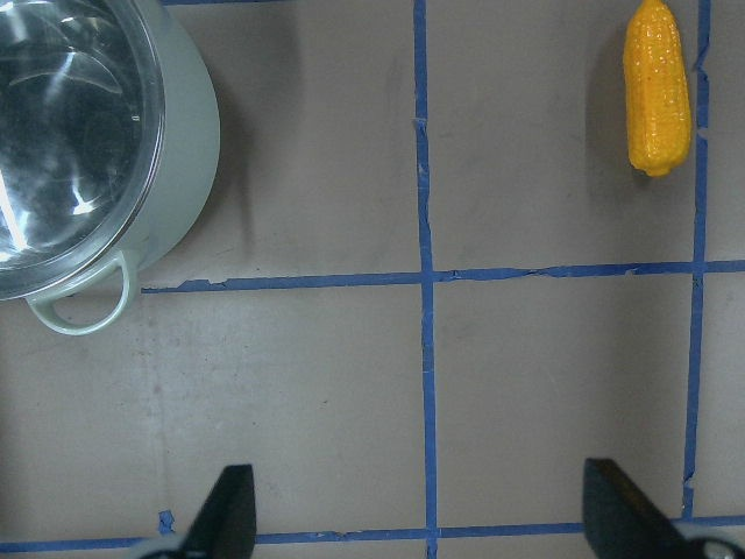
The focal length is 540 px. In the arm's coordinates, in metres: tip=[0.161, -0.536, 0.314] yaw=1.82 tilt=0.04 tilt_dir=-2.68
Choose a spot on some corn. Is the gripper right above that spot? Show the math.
Corn: pixel (658, 110)
Spot straight below the gripper: (393, 324)
Gap right in the image ≈ 0.206 m
Gap up in the image ≈ 0.170 m
Image right, in the arm's axes = (cos(yaw), sin(yaw)) = (cos(1.82), sin(1.82)) = (-0.247, 0.969)
Image up, in the arm's axes = (-sin(yaw), cos(yaw)) = (-0.969, -0.247)
Move = gap right × image right + gap up × image up = 0.206 × (-0.247, 0.969) + 0.170 × (-0.969, -0.247) = (-0.216, 0.158) m
New position = tip + move = (0.161, -0.536) + (-0.216, 0.158) = (-0.055, -0.378) m
Length of the move = √((-0.216)² + 0.158²) = 0.268 m
Lined up (within 0.02 m)? 0.268 ≥ 0.02, so no
